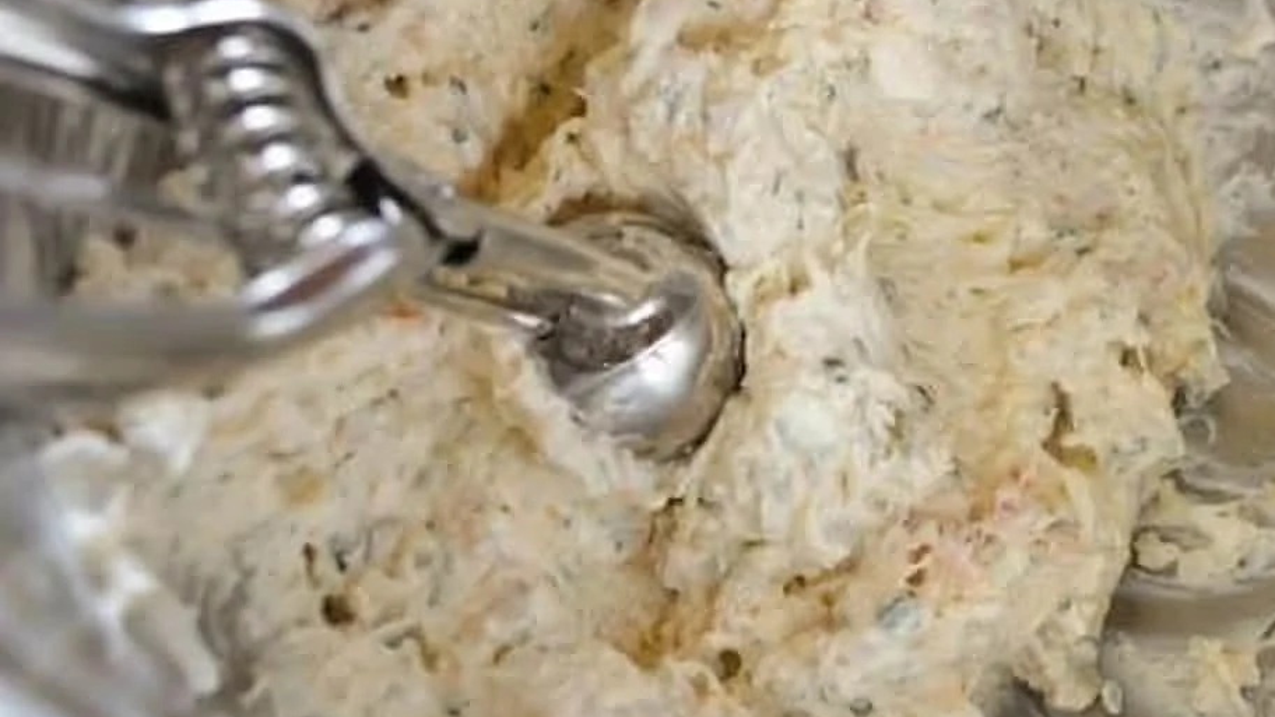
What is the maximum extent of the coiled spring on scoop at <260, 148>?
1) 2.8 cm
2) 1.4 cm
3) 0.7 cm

1

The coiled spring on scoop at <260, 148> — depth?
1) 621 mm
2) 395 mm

2

